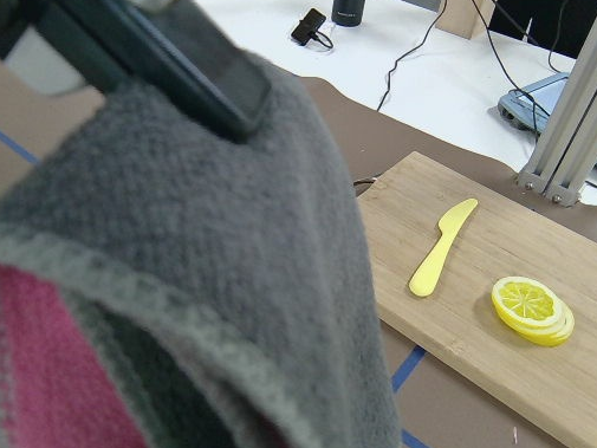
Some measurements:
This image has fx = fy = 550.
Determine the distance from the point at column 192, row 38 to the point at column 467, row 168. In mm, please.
about 627 mm
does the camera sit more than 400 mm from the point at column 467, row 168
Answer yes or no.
yes
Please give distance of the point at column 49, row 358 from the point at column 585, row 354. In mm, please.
about 477 mm
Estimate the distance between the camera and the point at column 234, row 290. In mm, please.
about 89 mm
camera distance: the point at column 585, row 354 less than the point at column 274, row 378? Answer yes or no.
no
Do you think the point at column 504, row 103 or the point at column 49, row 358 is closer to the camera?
the point at column 49, row 358
